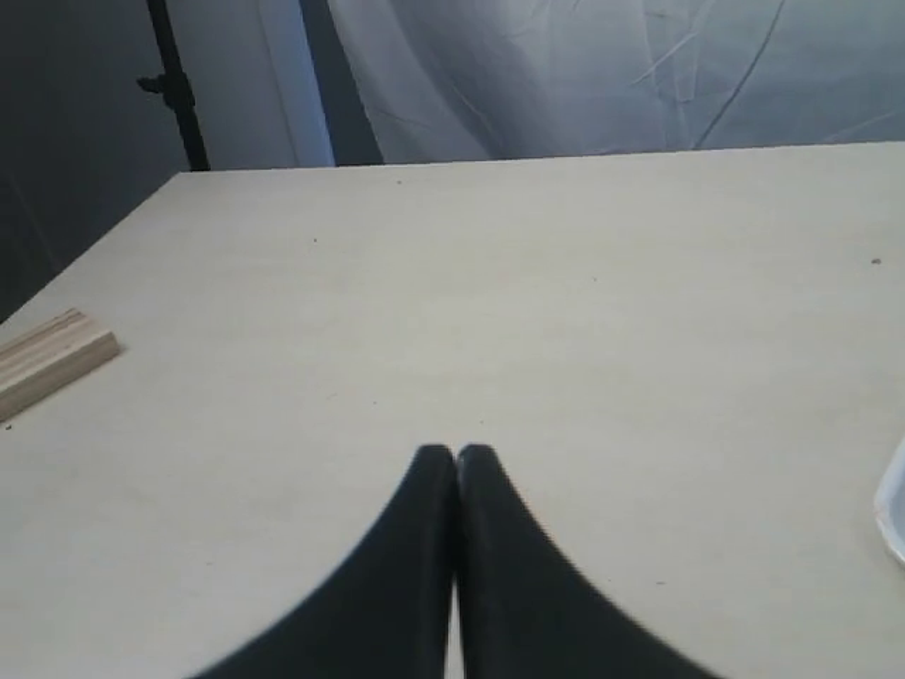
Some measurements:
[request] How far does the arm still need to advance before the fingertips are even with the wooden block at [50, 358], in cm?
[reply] approximately 29.3 cm
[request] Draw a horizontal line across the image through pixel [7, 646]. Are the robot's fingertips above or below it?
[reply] above
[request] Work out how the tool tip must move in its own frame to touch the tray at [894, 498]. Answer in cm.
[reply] 18.4 cm to the right, 10.6 cm down, 14.6 cm forward
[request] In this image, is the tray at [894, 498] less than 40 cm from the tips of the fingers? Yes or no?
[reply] yes
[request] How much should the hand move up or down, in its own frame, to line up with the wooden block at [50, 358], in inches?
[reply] 4.3 in down
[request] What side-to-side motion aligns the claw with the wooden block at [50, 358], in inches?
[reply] 9.7 in to the left
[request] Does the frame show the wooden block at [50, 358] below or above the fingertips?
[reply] above
